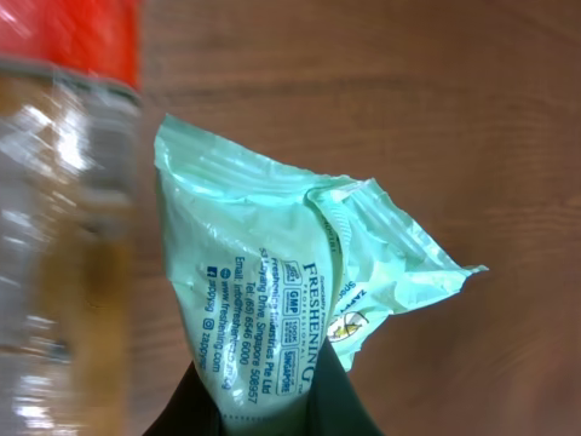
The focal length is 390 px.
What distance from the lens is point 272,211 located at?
0.260ft

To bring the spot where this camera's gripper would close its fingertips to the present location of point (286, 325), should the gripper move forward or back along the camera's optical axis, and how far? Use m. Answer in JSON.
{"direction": "back", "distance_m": 0.031}

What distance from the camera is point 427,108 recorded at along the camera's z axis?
1.139 feet

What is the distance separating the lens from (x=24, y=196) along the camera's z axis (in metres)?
0.132

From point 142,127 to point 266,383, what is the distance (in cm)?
16.9

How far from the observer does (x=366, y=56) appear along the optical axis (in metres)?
0.295

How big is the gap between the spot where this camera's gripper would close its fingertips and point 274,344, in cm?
3.6

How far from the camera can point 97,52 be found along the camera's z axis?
14.6 centimetres

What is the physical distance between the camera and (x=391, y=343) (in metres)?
0.342

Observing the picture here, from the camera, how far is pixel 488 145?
417mm

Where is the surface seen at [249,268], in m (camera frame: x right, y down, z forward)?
(-0.007, 0.008, 0.065)

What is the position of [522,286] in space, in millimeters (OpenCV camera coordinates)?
(278, 83, 497)

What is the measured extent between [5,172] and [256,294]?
11.8cm

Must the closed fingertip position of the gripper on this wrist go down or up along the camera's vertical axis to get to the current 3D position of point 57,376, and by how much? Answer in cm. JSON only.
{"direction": "down", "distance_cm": 2.7}

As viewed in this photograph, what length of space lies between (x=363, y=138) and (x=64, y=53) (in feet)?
0.699

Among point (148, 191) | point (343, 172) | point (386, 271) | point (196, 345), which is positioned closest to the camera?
point (196, 345)

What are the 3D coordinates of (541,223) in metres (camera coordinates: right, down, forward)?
(0.312, 0.007, 0.517)

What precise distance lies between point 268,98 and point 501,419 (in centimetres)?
48.3

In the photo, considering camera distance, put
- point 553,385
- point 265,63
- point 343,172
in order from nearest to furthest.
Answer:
point 265,63 → point 343,172 → point 553,385

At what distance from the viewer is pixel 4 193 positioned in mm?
129

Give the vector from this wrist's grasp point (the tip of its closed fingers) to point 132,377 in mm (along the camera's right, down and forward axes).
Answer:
(-75, 51, 107)

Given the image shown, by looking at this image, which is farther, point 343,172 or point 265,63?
point 343,172

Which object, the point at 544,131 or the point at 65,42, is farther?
the point at 544,131

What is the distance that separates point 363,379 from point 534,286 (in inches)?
12.45

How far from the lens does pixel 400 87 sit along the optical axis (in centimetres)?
32.2

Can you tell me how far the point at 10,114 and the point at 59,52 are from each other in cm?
2.9

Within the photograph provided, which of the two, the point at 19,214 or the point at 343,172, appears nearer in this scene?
the point at 19,214
